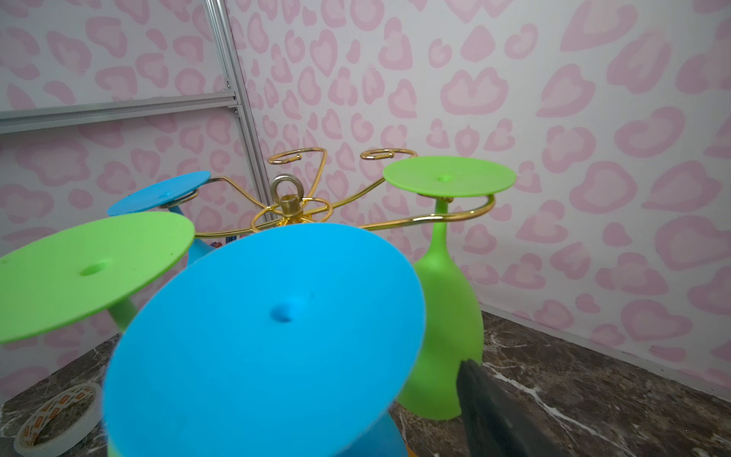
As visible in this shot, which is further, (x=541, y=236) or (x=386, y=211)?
(x=386, y=211)

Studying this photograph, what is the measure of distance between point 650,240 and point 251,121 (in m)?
0.86

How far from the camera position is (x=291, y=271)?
8.4cm

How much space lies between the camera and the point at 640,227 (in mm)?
360

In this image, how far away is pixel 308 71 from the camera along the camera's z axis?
564 millimetres

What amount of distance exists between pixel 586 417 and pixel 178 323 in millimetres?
492

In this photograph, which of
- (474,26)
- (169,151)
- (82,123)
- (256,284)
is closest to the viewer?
(256,284)

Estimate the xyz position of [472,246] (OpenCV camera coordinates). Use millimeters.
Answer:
(218, 31, 511)

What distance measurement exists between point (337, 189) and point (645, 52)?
54.2 centimetres

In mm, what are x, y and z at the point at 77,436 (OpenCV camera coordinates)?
(-409, 276, 364)

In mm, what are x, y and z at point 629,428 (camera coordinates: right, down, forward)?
(343, 240, 328)

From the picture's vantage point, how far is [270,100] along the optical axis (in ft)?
2.16

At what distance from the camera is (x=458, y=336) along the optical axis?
0.17m

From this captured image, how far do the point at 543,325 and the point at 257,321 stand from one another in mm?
583

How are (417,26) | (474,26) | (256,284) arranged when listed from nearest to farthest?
(256,284) < (474,26) < (417,26)

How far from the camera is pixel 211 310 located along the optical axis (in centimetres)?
7.4

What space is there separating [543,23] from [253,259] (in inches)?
17.94

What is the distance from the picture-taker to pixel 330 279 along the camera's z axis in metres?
0.08

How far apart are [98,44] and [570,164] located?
0.85 meters

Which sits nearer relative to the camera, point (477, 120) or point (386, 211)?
point (477, 120)

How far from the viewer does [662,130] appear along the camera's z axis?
314 millimetres

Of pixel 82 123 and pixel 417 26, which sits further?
pixel 82 123

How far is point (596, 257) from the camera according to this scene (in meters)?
0.40
